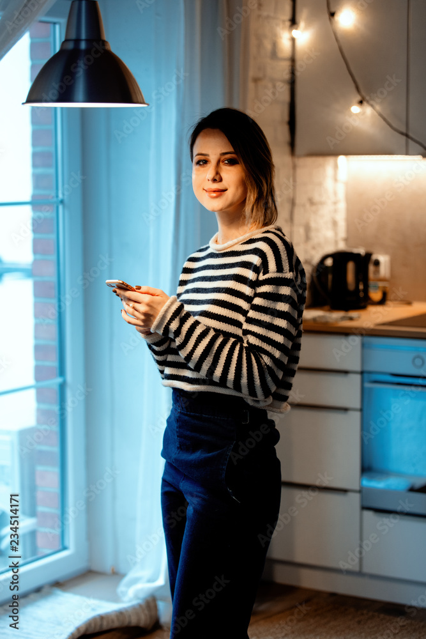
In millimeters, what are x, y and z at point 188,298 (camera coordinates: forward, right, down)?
(1636, -55, -47)

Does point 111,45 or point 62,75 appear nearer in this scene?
point 62,75

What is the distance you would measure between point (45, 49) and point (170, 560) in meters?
1.72

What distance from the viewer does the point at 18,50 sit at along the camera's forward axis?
7.72 ft

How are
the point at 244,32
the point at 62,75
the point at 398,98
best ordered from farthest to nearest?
the point at 398,98 > the point at 244,32 > the point at 62,75

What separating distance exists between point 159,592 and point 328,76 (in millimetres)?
2086

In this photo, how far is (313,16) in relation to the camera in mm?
2930

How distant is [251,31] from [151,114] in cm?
67

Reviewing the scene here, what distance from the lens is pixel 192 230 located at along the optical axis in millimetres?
2330

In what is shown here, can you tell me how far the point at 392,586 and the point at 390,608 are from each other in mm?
73

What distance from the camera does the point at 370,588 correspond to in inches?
103

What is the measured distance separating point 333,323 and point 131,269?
76 cm

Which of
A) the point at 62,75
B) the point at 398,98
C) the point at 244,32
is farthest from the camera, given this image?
the point at 398,98

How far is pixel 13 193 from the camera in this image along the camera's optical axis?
239 cm

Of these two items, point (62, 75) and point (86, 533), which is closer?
point (62, 75)

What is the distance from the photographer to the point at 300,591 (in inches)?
105

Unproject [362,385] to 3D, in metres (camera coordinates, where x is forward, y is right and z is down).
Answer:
(2.59, 0.54, 0.24)

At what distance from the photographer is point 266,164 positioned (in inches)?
63.5

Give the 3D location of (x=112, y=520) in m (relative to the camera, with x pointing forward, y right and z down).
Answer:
(2.68, -0.37, 0.75)

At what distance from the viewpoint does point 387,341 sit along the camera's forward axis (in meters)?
2.55

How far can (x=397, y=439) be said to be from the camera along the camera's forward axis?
259 centimetres

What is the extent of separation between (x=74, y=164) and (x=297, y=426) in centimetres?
125

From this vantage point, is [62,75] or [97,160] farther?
[97,160]
